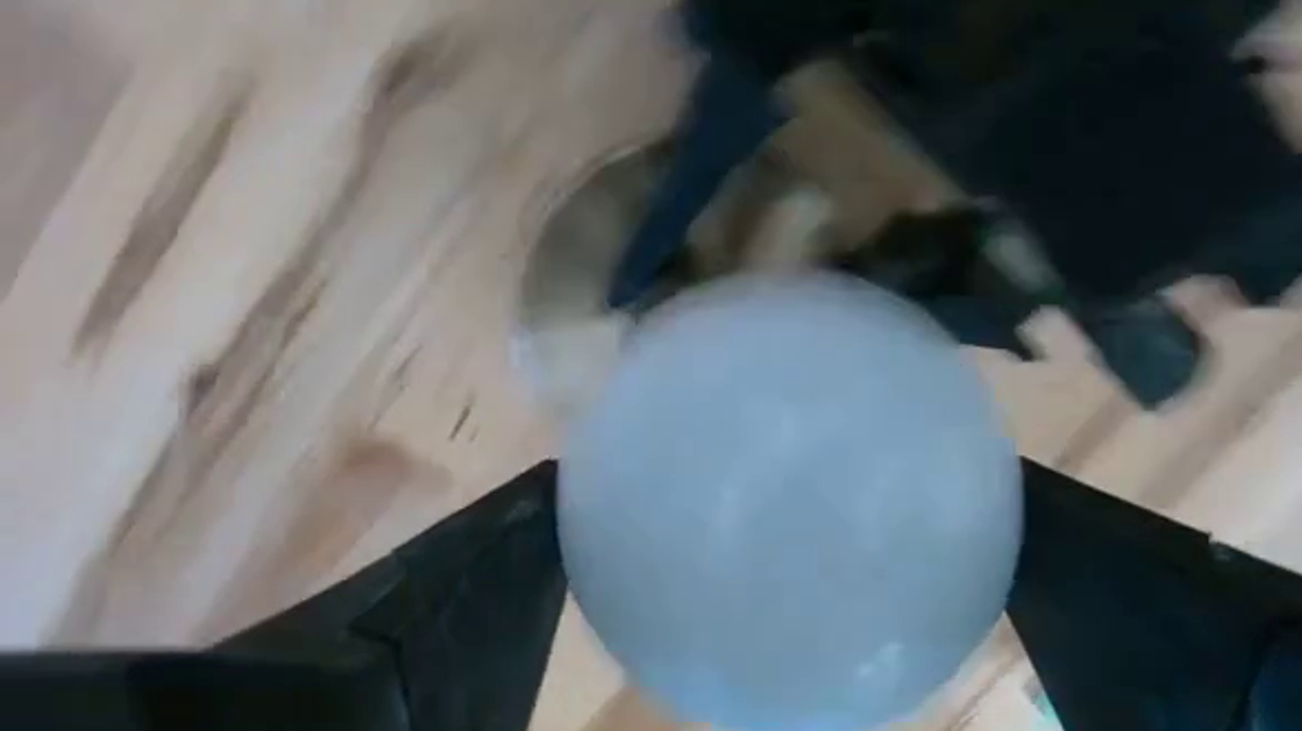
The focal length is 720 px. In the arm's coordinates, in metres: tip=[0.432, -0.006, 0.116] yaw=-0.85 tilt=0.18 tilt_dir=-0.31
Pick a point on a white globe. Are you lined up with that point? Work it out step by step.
White globe: pixel (792, 476)
Where the gripper would land: (778, 499)
Gap right in the picture: about -0.005 m
Gap up in the picture: about 0.015 m
Picture right, in the arm's axes = (cos(yaw), sin(yaw)) = (cos(-0.85), sin(-0.85)) = (0.660, -0.751)
Picture up, in the arm's axes = (-sin(yaw), cos(yaw)) = (0.751, 0.660)
Move = gap right * picture right + gap up * picture up = -0.005 * (0.660, -0.751) + 0.015 * (0.751, 0.660) = (0.008, 0.014) m
Target = tip + move = (0.432, -0.006) + (0.008, 0.014) = (0.440, 0.008) m
Distance to move = sqrt(0.008^2 + 0.014^2) = 0.016 m
Lined up (within 0.02 m)? 0.016 < 0.02, so yes
